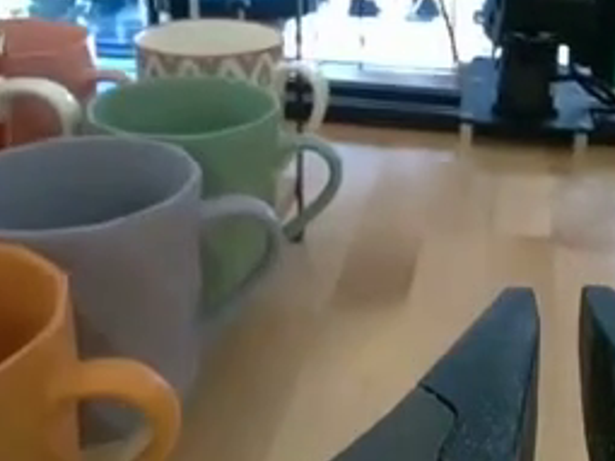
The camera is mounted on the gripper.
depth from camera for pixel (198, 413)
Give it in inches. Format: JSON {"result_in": 16.0}
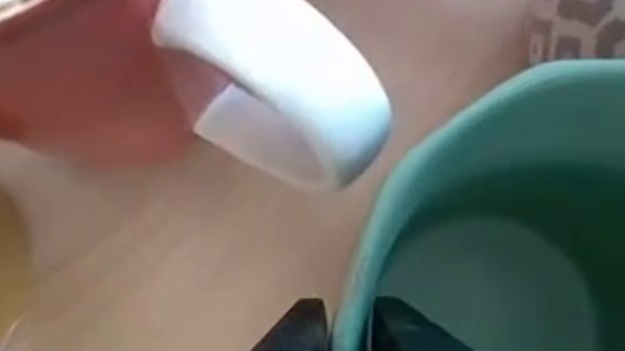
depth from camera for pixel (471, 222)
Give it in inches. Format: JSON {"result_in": 6.3}
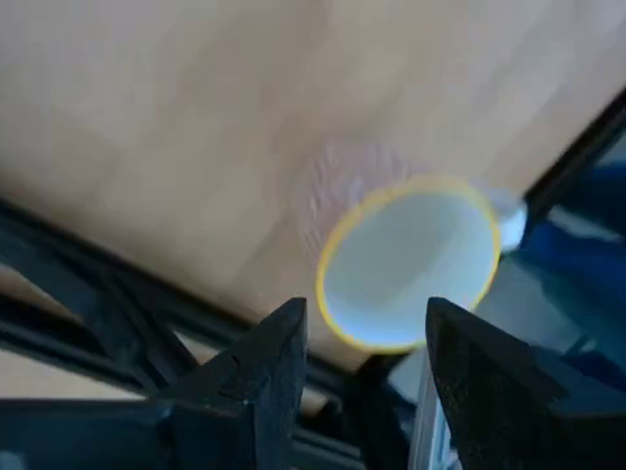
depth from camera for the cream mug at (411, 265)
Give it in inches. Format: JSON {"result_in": 7.5}
